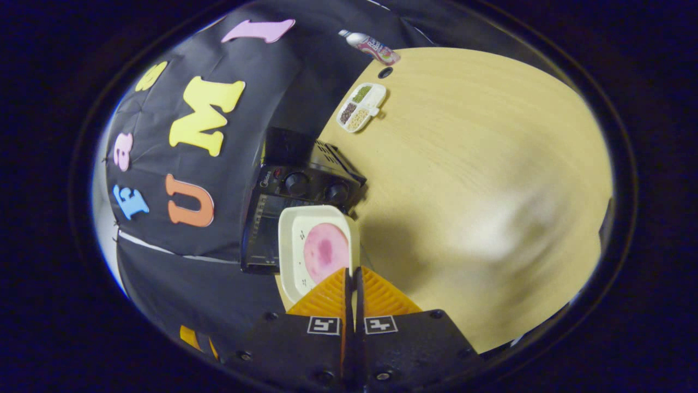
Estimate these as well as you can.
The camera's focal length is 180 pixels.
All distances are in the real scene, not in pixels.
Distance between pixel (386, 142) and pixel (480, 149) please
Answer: 7.2 inches.
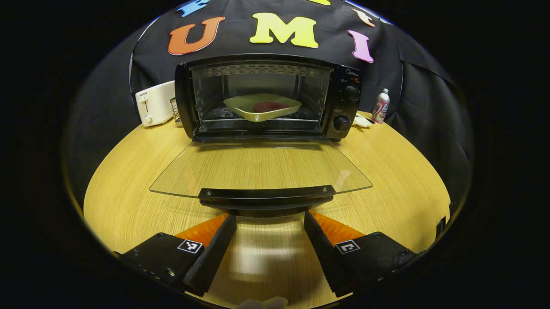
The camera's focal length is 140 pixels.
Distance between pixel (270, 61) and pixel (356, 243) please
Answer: 10.0 inches.
